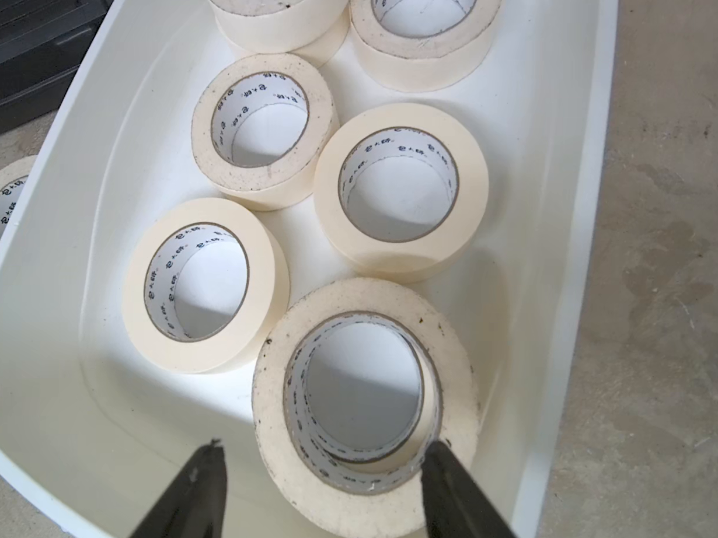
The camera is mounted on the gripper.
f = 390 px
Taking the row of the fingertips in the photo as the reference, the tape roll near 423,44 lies above it.
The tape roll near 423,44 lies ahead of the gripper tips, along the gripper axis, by 26 cm.
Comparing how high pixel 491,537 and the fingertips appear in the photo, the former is lower.
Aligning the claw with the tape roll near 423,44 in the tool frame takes 8 cm right and 8 cm up.
